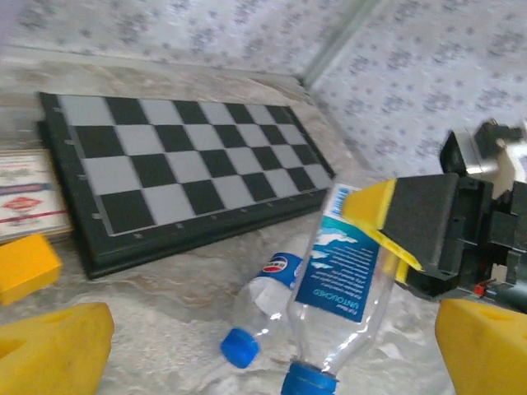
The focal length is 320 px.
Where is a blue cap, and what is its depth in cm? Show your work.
Pixel: (305, 380)
Opposite edges: (285, 378), (335, 378)
Span in pixels = 335 − 285 = 50 px
Actual span ≈ 2.9 cm
Depth = focal length × actual span ÷ span in pixels = 320 × 2.9 ÷ 50 = 18.6 cm
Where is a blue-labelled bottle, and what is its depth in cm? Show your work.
Pixel: (344, 283)
Opposite edges: (297, 282), (383, 312)
Span in pixels = √((383 − 297)² + (312 − 282)²) = 91 px
Actual span ≈ 5.5 cm
Depth = focal length × actual span ÷ span in pixels = 320 × 5.5 ÷ 91 = 19.3 cm
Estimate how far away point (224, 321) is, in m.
0.32
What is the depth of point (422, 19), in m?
0.59
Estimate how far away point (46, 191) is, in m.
0.28
